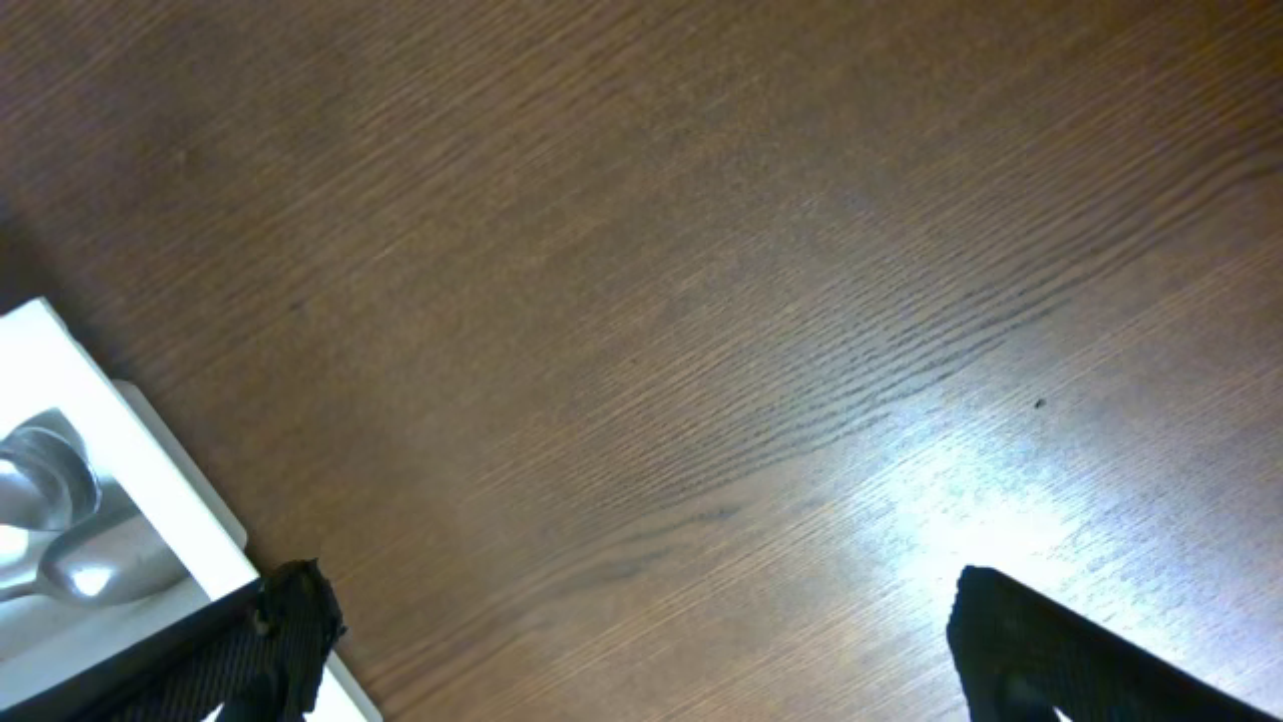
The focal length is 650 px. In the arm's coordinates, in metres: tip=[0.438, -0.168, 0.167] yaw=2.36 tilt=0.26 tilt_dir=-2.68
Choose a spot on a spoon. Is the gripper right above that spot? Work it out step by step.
Spoon: at (109, 562)
Where the gripper would land: (600, 368)
Error right in the image ≈ -0.190 m
Error up in the image ≈ -0.071 m
Image right, in the arm's axes = (cos(yaw), sin(yaw)) = (cos(2.36), sin(2.36)) = (-0.710, 0.704)
Image up, in the arm's axes = (-sin(yaw), cos(yaw)) = (-0.704, -0.710)
Move = error right · image right + error up · image up = -0.190 · (-0.710, 0.704) + (-0.071) · (-0.704, -0.710) = (0.185, -0.083) m
Goal = tip + move = (0.438, -0.168) + (0.185, -0.083) = (0.623, -0.251) m
Length of the move = √(0.185² + (-0.083)²) = 0.203 m
Lined up (within 0.02 m)? 0.203 ≥ 0.02, so no
